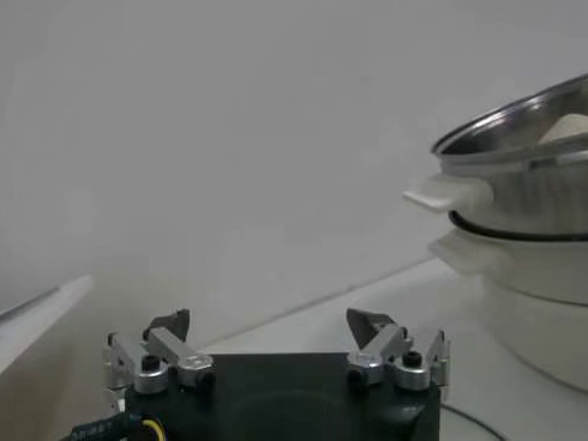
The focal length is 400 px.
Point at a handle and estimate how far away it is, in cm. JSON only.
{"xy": [445, 193], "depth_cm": 32.7}
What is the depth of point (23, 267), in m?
0.694
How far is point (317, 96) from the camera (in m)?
0.628
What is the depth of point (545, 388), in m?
0.334
